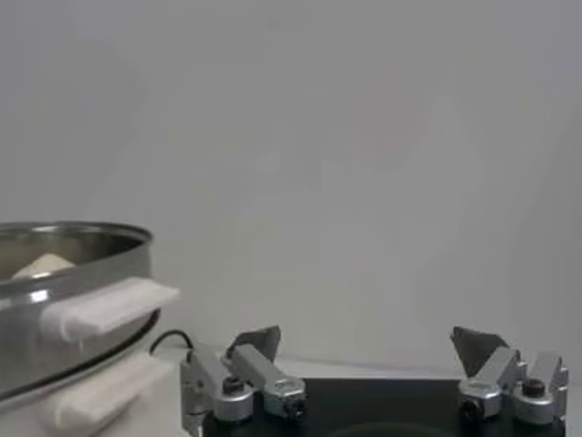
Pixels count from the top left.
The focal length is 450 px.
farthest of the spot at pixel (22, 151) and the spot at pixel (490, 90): The spot at pixel (22, 151).
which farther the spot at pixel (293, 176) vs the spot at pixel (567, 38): The spot at pixel (293, 176).
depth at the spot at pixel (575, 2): 477 mm.
